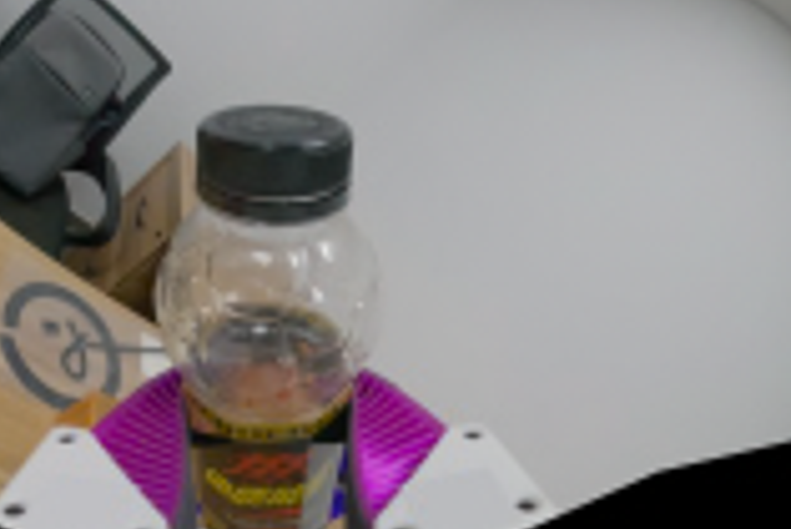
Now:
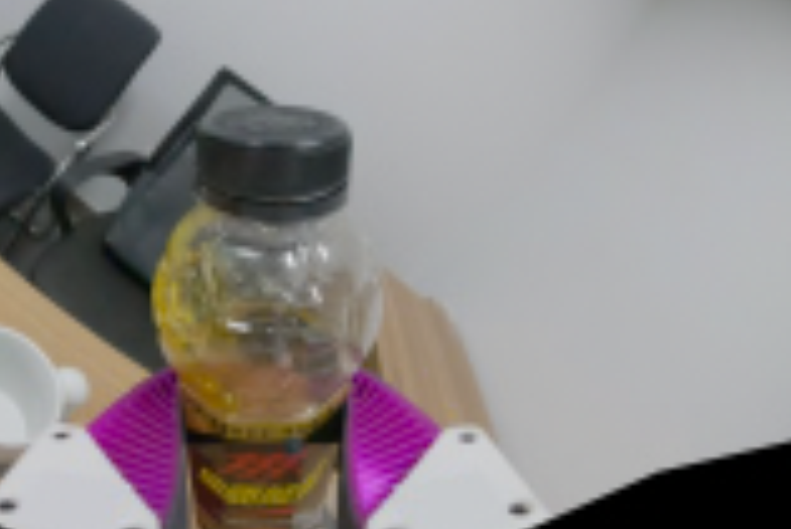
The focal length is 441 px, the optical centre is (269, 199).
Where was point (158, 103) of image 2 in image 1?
[12, 7]
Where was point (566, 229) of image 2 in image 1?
[389, 141]
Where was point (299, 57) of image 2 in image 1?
out of view
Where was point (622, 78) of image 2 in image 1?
[468, 15]
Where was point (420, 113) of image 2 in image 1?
[254, 26]
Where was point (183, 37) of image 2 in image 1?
out of view
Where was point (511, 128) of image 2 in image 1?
[344, 48]
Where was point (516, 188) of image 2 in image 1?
[346, 106]
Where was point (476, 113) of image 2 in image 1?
[309, 30]
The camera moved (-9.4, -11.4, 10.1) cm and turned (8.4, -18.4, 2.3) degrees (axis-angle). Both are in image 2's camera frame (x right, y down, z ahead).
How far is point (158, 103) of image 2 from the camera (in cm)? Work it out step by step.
In image 1: (12, 7)
Lens distortion: too large to triangulate
Depth by eye ≈ 144.4 cm
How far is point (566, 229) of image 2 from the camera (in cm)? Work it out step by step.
In image 1: (389, 141)
Lens distortion: too large to triangulate
Depth by eye ≈ 112.9 cm
